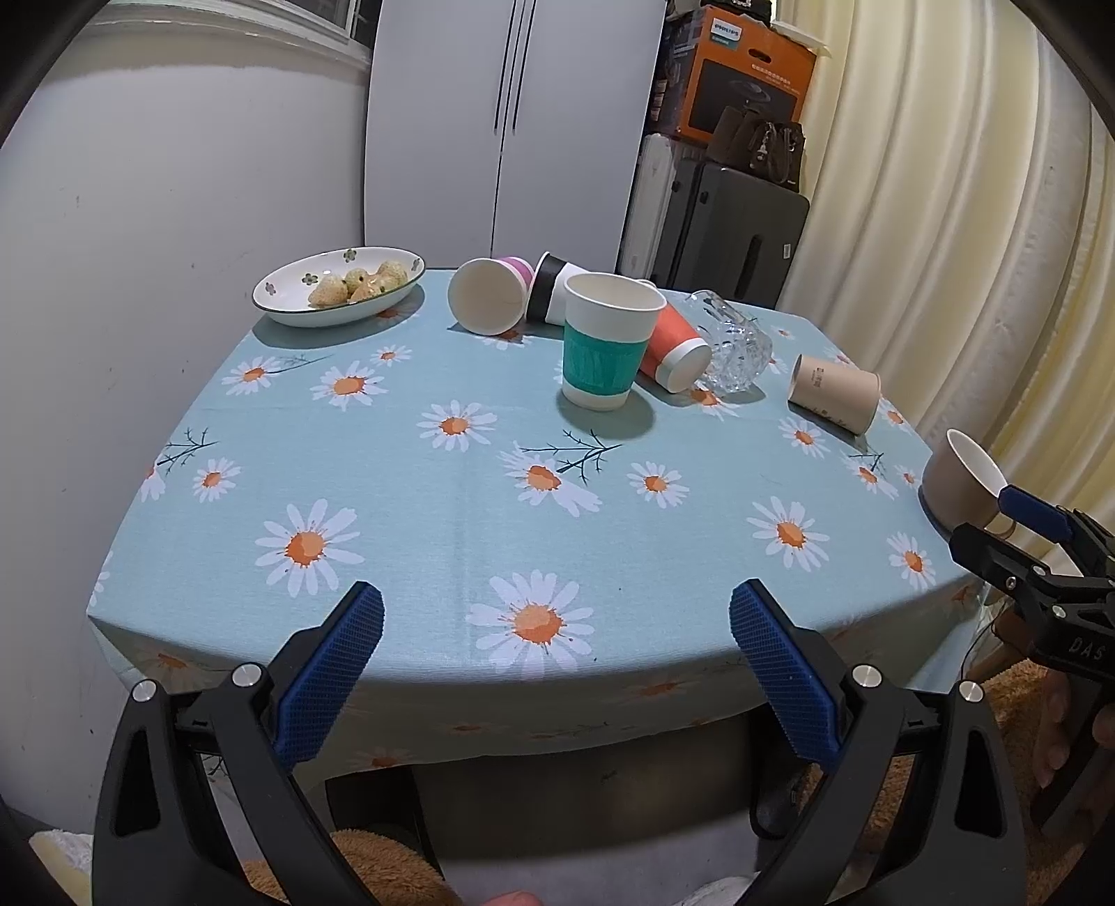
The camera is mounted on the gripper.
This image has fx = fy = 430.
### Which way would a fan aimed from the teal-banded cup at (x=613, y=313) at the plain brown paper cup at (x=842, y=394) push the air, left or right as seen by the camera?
right

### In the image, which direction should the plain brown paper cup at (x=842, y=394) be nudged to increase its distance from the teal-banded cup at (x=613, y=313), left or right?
right

